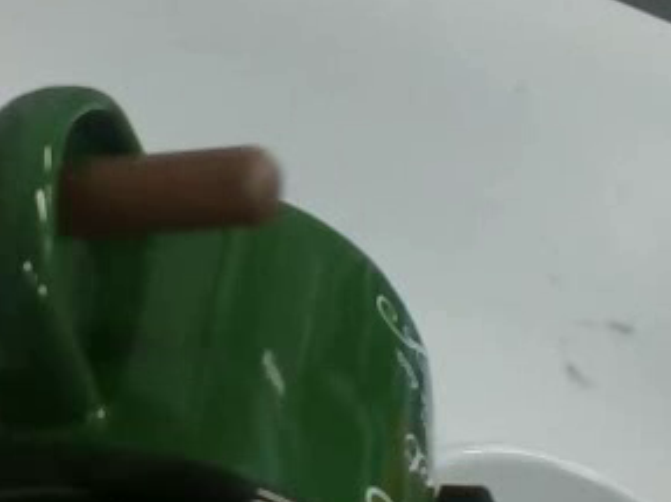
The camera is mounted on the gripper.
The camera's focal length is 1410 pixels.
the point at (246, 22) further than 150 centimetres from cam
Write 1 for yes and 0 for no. 0
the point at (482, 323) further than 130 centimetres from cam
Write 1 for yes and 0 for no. 0
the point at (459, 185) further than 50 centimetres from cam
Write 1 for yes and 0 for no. 1
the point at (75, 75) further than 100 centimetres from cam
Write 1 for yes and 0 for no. 0
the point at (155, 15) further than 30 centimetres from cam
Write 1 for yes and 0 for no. 1
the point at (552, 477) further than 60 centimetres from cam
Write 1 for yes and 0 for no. 0
